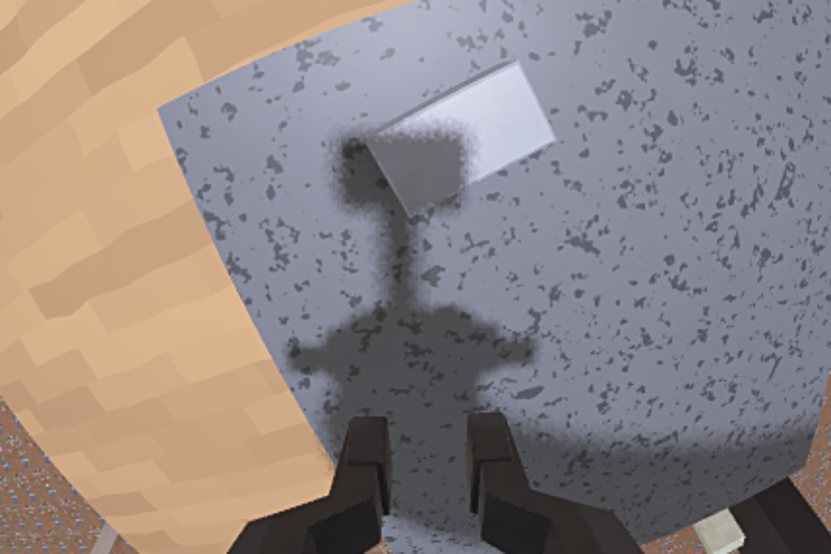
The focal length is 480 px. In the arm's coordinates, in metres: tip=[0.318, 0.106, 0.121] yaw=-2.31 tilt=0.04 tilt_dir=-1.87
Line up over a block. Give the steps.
Block: at (460, 136)
Where the gripper would land: (412, 259)
Offset right in the picture ≈ 0.018 m
Offset up in the picture ≈ 0.060 m
Picture right, in the arm's axes = (cos(yaw), sin(yaw)) = (cos(-2.31), sin(-2.31)) = (-0.674, -0.739)
Picture up, in the arm's axes = (-sin(yaw), cos(yaw)) = (0.739, -0.674)
Move = offset right · picture right + offset up · picture up = 0.018 · (-0.674, -0.739) + 0.060 · (0.739, -0.674) = (0.032, -0.054) m
Goal = tip + move = (0.318, 0.106) + (0.032, -0.054) = (0.350, 0.052) m
Distance to move = √(0.032² + (-0.054)²) = 0.063 m
Already lined up (within 0.02 m)? 0.063 ≥ 0.02, so no
